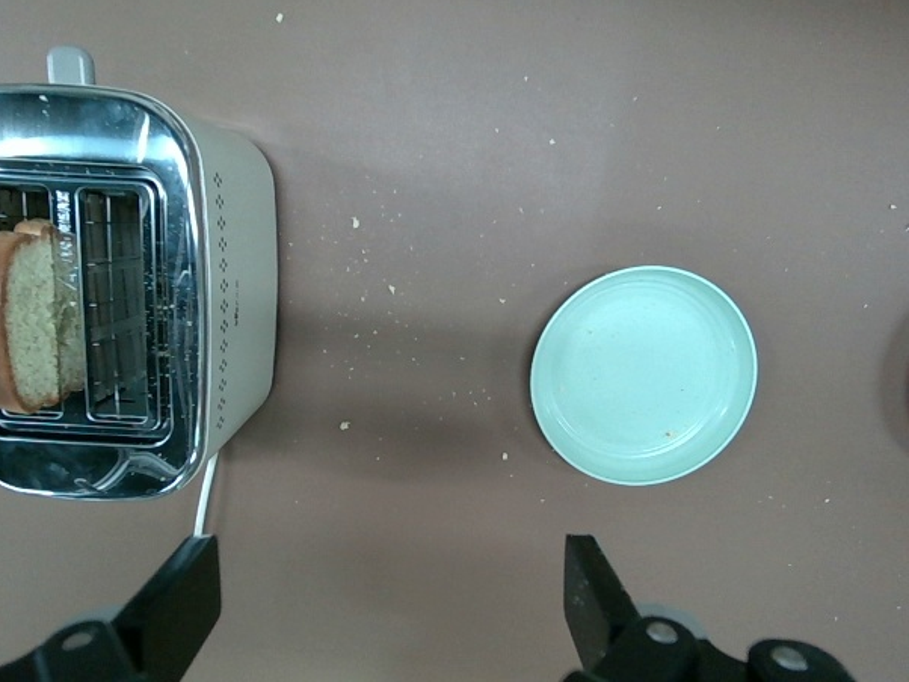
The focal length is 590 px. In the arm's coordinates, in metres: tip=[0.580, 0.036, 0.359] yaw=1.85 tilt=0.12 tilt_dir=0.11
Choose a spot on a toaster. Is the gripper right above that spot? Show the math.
Toaster: at (159, 198)
Going straight down, the gripper lands at: (427, 312)
Error right in the image ≈ -0.145 m
Error up in the image ≈ 0.101 m
Image right, in the arm's axes = (cos(yaw), sin(yaw)) = (cos(1.85), sin(1.85)) = (-0.276, 0.961)
Image up, in the arm's axes = (-sin(yaw), cos(yaw)) = (-0.961, -0.276)
Move = error right × image right + error up × image up = -0.145 × (-0.276, 0.961) + 0.101 × (-0.961, -0.276) = (-0.057, -0.167) m
New position = tip + move = (0.580, 0.036) + (-0.057, -0.167) = (0.523, -0.131) m
Distance to move = √((-0.057)² + (-0.167)²) = 0.176 m
Lined up (within 0.02 m)? 0.176 ≥ 0.02, so no
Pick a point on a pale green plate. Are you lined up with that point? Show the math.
Pale green plate: at (645, 361)
Going straight down, the gripper lands at: (427, 312)
Error right in the image ≈ 0.195 m
Error up in the image ≈ -0.046 m
Image right, in the arm's axes = (cos(yaw), sin(yaw)) = (cos(1.85), sin(1.85)) = (-0.276, 0.961)
Image up, in the arm's axes = (-sin(yaw), cos(yaw)) = (-0.961, -0.276)
Move = error right × image right + error up × image up = 0.195 × (-0.276, 0.961) + (-0.046) × (-0.961, -0.276) = (-0.010, 0.200) m
New position = tip + move = (0.580, 0.036) + (-0.010, 0.200) = (0.570, 0.236) m
Distance to move = √((-0.010)² + 0.200²) = 0.200 m
Lined up (within 0.02 m)? 0.200 ≥ 0.02, so no
